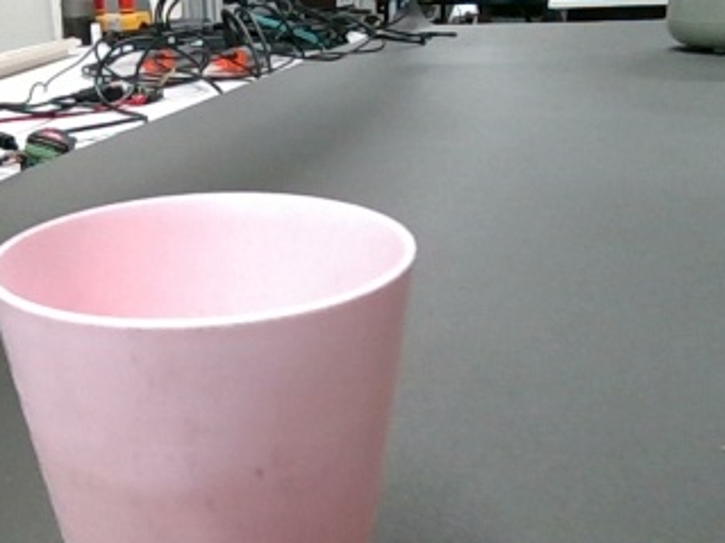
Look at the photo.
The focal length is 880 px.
What is the distance between the camera and the spot at pixel (462,314)?
1. 13.8 in
2. 7.4 in
1.

What's the depth to the spot at pixel (1,148)?
1. 25.8 in
2. 16.9 in
3. 11.0 in
1.

Distance from camera to the spot at pixel (548,301): does it exceed 7 in?
1. No
2. Yes
2.

I'm trying to figure out if the spot at pixel (394,160) or the spot at pixel (442,305) is closer to the camera. Which?
1. the spot at pixel (442,305)
2. the spot at pixel (394,160)
1.

The spot at pixel (653,76) is further than the spot at pixel (432,260) by how much?
1. 32.6 in
2. 22.6 in
2.

